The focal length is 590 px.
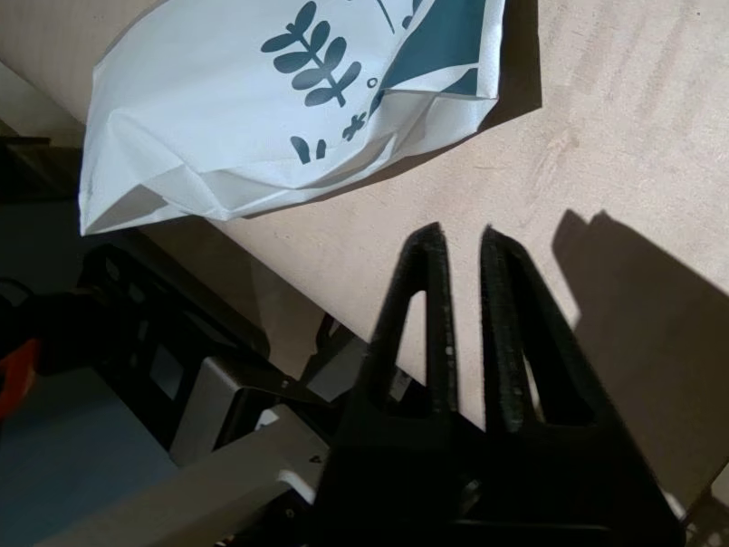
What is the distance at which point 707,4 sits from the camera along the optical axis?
0.474 feet

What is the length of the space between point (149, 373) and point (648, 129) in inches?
25.02

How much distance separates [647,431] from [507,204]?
0.08 meters

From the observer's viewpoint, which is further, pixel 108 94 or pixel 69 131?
pixel 69 131

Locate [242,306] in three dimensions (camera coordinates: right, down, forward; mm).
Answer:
(-286, 76, 1419)

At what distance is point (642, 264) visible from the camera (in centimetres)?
16.5

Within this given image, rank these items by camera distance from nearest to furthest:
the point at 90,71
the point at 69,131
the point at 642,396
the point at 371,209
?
1. the point at 642,396
2. the point at 371,209
3. the point at 90,71
4. the point at 69,131

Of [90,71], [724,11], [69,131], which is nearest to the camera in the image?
[724,11]

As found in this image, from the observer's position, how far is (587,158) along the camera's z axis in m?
0.17

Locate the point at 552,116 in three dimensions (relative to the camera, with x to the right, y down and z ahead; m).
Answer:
(0.058, -0.048, 0.175)

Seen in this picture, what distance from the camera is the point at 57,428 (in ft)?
3.30

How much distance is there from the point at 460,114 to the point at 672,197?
0.07 m

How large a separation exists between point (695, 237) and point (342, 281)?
0.432 ft

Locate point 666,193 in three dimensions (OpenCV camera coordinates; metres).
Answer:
(0.085, -0.023, 0.158)

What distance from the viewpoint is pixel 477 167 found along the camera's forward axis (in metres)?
0.19

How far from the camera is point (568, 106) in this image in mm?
172

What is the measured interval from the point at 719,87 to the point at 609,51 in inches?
1.25

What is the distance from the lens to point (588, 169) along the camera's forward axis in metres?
0.17

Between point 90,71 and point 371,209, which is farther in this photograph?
point 90,71

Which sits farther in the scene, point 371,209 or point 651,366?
point 371,209

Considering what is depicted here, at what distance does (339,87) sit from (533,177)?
73 millimetres

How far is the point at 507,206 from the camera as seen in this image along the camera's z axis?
18.9 cm

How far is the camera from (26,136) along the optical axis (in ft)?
6.02
